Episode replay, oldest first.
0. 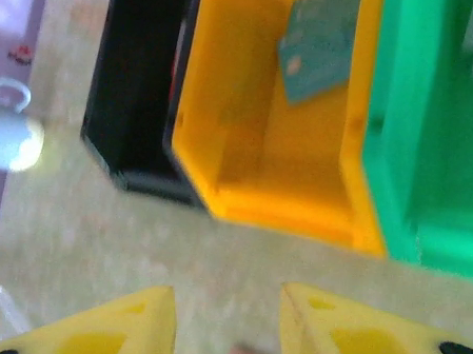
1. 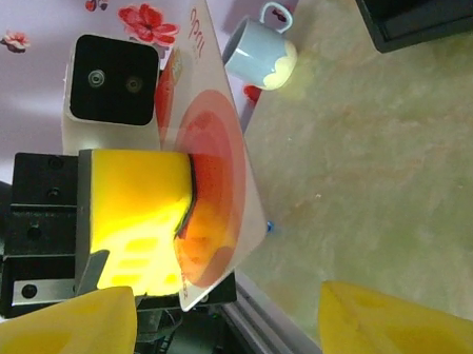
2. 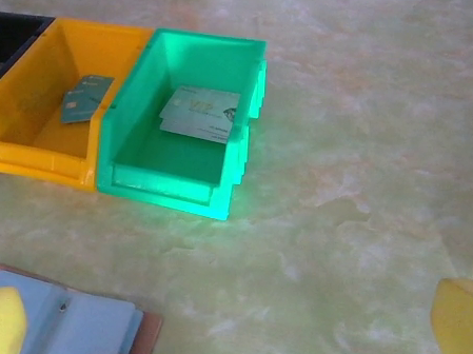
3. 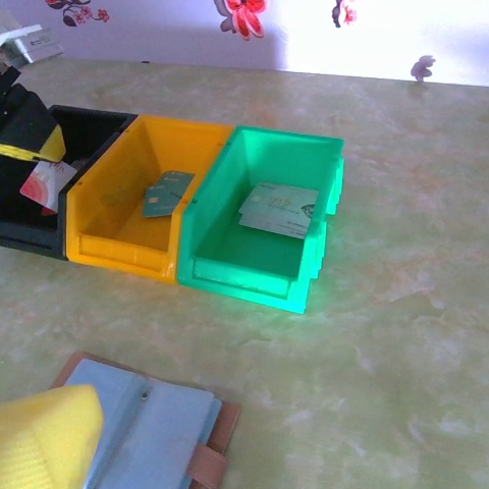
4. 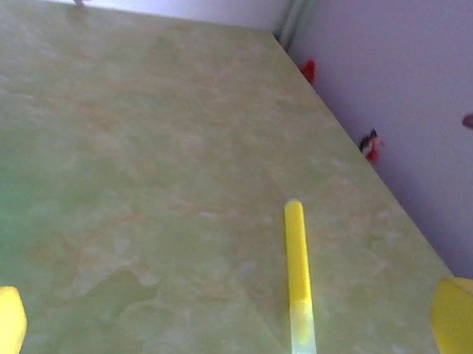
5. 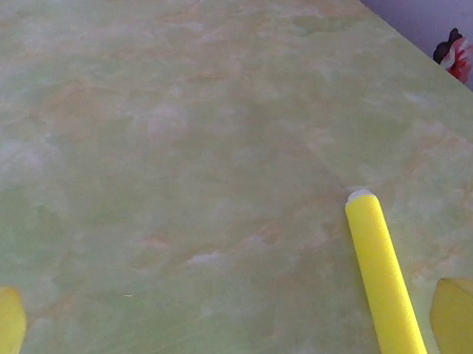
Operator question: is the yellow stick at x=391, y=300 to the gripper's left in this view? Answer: no
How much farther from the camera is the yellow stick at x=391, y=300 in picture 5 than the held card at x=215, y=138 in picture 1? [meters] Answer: 0.046
